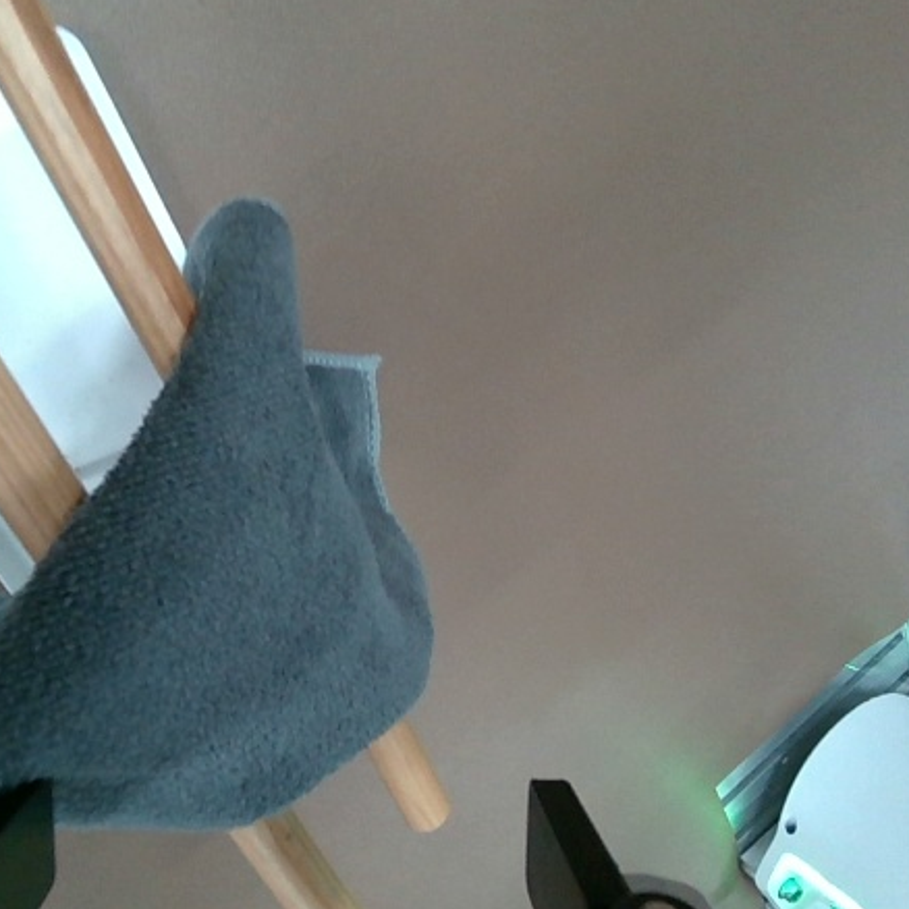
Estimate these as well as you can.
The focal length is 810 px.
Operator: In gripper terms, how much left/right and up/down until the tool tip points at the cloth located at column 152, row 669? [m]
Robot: 0.025 metres to the left, then 0.031 metres up.
